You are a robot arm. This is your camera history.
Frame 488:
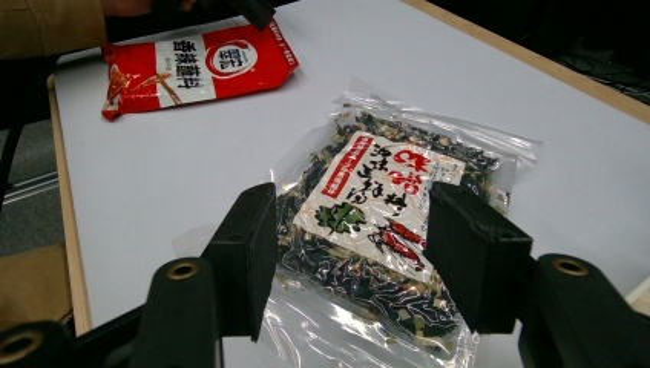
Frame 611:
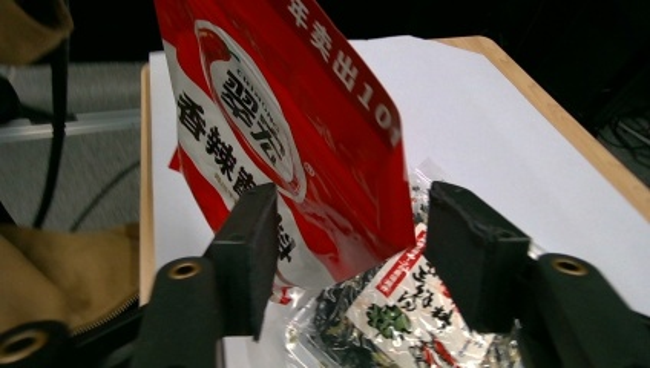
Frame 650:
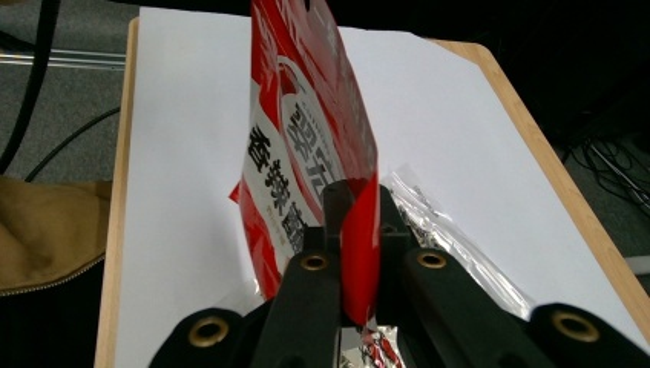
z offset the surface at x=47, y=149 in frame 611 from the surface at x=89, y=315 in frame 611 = 829 millimeters
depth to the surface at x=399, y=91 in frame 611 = 459 millimeters
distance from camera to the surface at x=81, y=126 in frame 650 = 1036 millimeters
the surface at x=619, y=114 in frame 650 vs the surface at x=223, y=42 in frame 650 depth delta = 977 millimeters
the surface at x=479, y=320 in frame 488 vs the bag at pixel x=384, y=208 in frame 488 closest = The surface at x=479, y=320 in frame 488
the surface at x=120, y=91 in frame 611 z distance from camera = 1333 millimeters
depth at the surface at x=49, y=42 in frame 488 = 377 millimeters
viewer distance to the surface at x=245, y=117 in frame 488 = 343 millimeters
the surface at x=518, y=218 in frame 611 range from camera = 352 millimeters
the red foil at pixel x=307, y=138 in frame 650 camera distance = 121 millimeters
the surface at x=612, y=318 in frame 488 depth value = 52 millimeters
